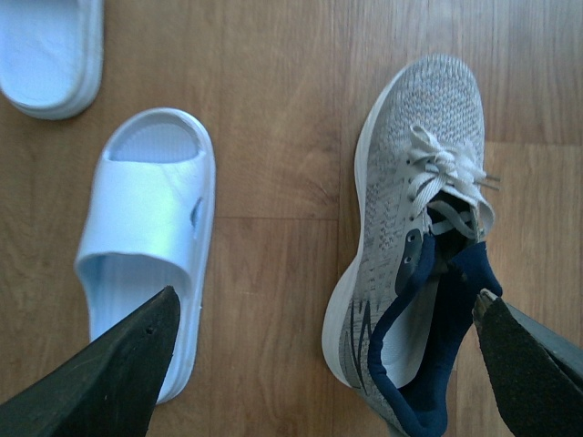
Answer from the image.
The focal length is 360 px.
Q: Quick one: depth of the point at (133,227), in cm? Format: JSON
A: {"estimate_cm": 26.1}
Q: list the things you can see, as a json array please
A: ["grey sneaker with white laces", "white slide sandal", "partly visible white item", "wooden floor", "dark gripper fingers"]
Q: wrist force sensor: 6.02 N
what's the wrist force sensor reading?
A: the wrist force sensor reads 6.02 N.
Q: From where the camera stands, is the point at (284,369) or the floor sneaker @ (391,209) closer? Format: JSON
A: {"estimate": "floor sneaker @ (391,209)"}
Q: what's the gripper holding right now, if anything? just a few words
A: nothing, the jaws are open
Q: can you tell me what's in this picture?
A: a robot gripper with open dark jaws is over a wooden floor with a grey lace-up sneaker on the right, a white slide sandal on the left, and part of another white item in the top left corner.
